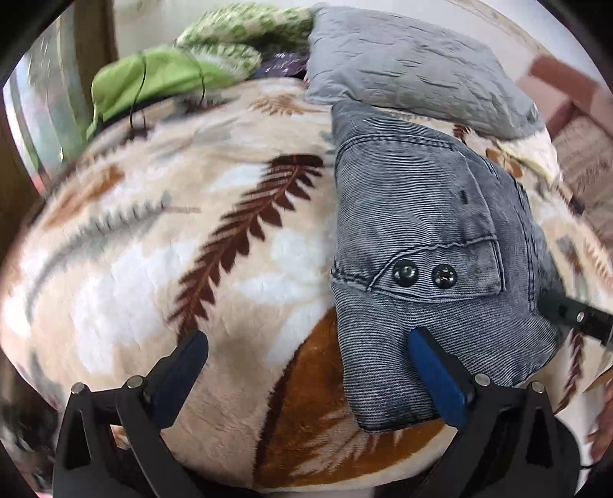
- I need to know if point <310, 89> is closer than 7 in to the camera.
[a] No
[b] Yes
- [a]
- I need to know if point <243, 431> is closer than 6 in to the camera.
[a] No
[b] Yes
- [b]
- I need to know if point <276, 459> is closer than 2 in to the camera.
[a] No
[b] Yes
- [a]
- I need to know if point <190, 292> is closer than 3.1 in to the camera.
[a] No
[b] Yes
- [a]
